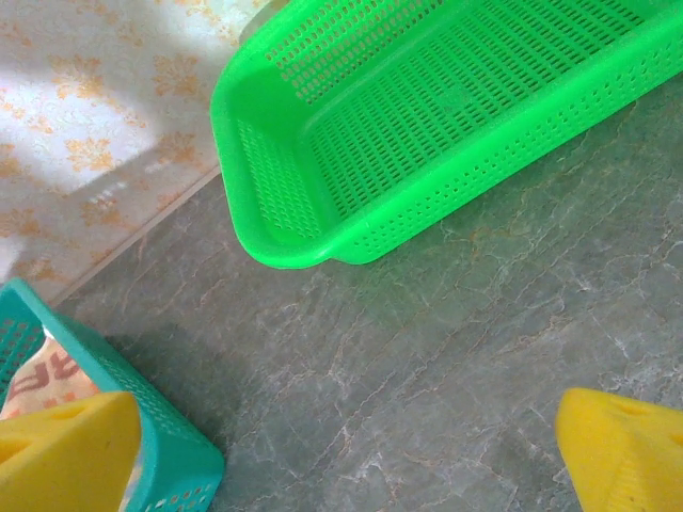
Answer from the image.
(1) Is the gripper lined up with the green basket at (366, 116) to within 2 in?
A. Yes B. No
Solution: A
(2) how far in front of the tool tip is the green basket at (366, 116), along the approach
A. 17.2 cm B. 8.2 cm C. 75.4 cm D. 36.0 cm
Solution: D
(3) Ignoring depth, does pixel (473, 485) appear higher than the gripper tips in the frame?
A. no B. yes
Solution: A
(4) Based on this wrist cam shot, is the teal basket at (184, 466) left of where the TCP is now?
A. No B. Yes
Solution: B
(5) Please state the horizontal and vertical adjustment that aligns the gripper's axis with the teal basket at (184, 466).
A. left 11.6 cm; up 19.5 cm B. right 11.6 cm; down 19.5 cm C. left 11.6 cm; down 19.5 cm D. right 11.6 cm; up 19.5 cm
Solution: C
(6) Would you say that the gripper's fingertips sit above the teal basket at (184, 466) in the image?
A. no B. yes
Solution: B
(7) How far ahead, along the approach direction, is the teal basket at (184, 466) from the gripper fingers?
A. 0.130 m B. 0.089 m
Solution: A
